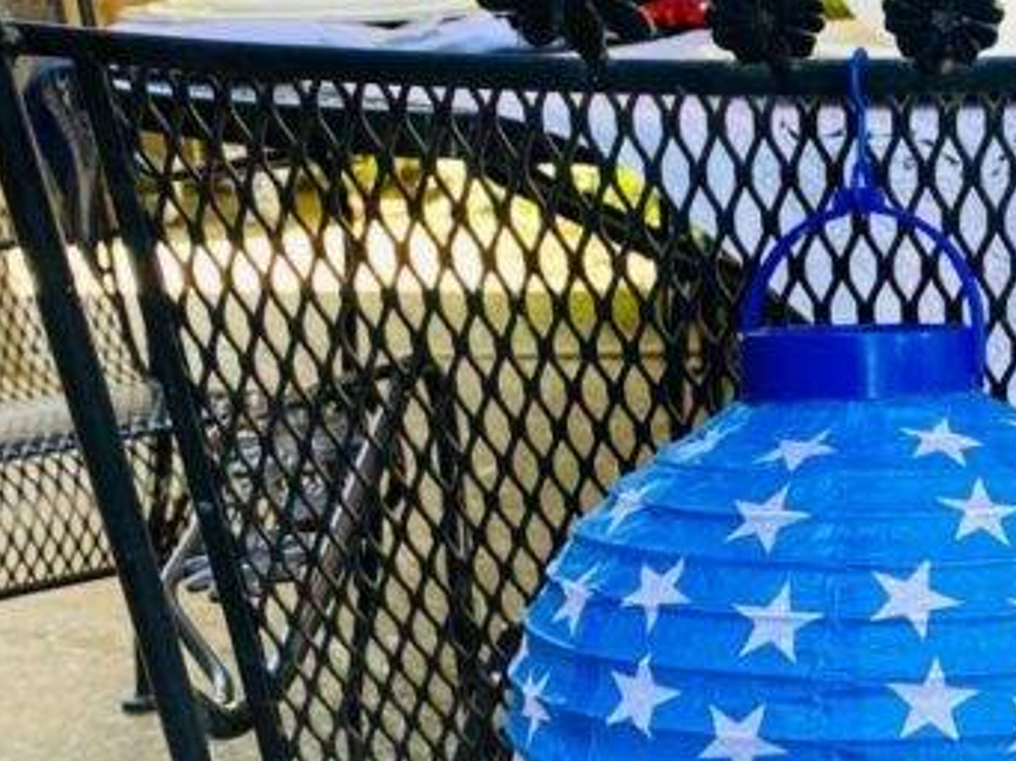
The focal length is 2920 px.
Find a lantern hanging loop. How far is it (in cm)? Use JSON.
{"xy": [860, 209], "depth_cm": 102.5}
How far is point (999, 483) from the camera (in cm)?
97.0
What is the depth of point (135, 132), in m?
1.056
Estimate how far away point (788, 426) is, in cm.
98.2
